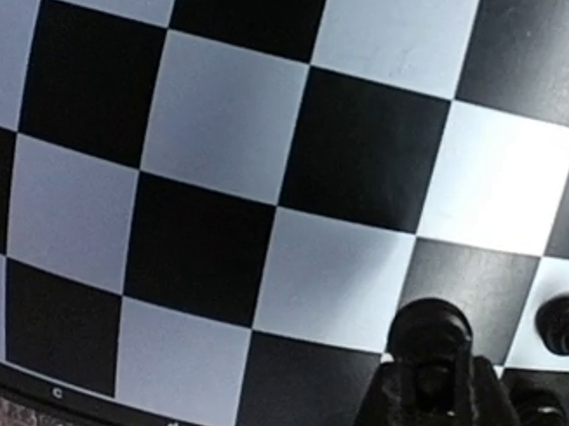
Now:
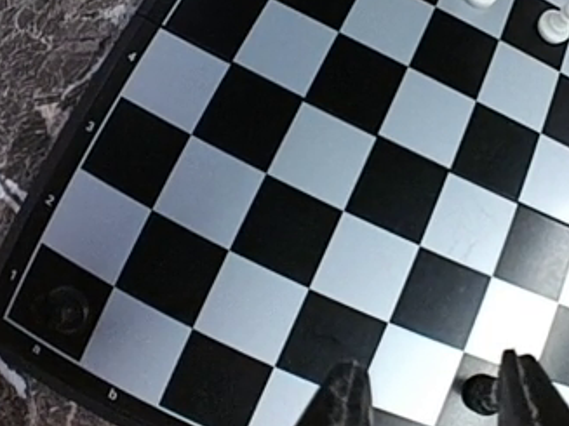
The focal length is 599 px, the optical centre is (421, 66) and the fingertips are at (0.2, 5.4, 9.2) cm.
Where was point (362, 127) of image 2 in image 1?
out of view
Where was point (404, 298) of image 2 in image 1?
[295, 160]
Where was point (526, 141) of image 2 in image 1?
out of view
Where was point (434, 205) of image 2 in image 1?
out of view
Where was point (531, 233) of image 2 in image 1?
[521, 11]
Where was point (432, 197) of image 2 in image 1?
out of view
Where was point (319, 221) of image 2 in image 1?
[132, 55]
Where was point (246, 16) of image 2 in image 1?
out of view
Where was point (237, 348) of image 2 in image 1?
[67, 276]
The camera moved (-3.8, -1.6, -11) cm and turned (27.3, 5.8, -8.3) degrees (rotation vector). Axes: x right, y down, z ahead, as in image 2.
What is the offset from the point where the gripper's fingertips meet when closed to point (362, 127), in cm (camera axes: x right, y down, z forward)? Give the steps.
In image 1: out of view, so can't triangulate
Depth by eye ≈ 22.8 cm
Right of the camera = (x - centre x) * depth / focal length = (362 - 421) * 22.8 / 599 = -2.2 cm
Down from the camera = (y - centre y) * depth / focal length = (127 - 66) * 22.8 / 599 = 2.3 cm
Offset = (right, down, depth) - fingertips = (-2.2, 2.3, 22.8) - (0.2, 5.4, 9.2) = (-2.4, -3.1, 13.6) cm
Between the fingers? no
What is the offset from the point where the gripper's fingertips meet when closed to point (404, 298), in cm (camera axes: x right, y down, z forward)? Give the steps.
In image 1: (295, 160)
Lens distortion: noticeable, but triangulation still works here
With the camera's turn undone = (295, 160) rotated by (-27.3, -5.8, 8.3) degrees = (154, 481)
Parallax in x = 154 - 404 = -250 px
Pixels from centre = 154 - 421 = -267 px
Depth = (focal length * move right - pixels from centre * move ahead) / parallax = (599 * (-3.8) - (-267) * (-11)) / (-250) = (-2276.2 - 2937) / (-250) = -5213.2 / (-250) = 20.9 cm
Right of the camera ≈ -0.6 cm
Down from the camera ≈ 8.5 cm
Offset = (right, down, depth) - fingertips = (-0.6, 8.5, 20.9) - (0.2, 5.4, 9.2) = (-0.8, 3.1, 11.7) cm
Between the fingers? no
